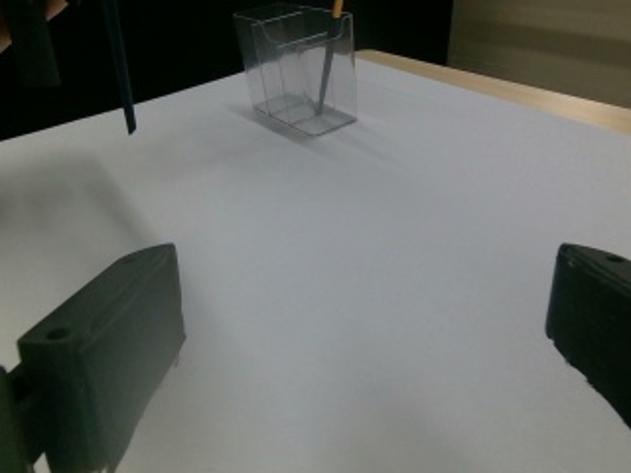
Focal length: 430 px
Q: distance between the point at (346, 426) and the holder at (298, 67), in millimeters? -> 307 millimeters
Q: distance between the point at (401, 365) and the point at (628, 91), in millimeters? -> 1400 millimeters
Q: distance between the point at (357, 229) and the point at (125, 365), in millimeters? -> 237 millimeters
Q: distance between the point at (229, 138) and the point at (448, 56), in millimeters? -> 1284 millimeters
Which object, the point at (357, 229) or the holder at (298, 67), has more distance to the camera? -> The holder at (298, 67)
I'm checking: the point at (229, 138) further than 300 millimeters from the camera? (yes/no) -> Yes
